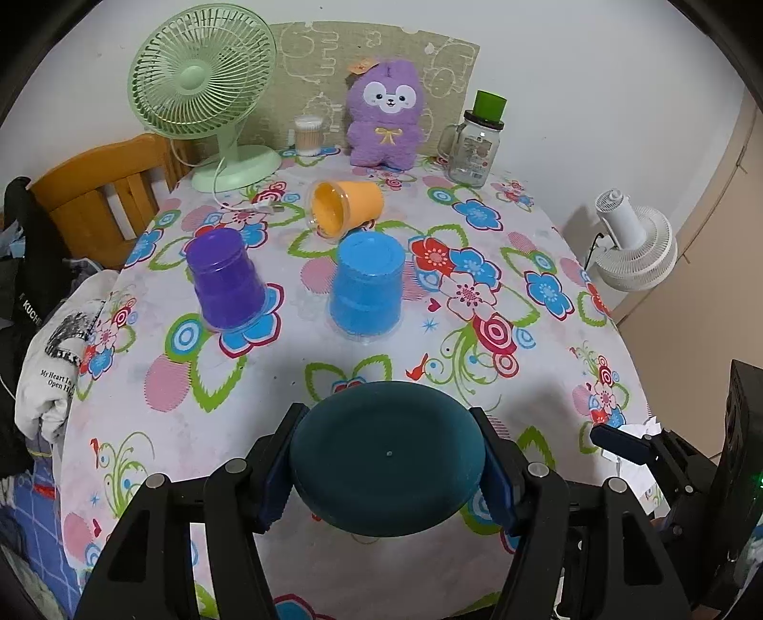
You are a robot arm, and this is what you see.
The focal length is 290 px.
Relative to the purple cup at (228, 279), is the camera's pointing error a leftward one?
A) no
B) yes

A

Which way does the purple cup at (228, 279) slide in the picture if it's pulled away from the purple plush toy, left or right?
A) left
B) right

A

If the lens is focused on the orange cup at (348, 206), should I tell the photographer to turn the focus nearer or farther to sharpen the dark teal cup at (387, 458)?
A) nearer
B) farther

A

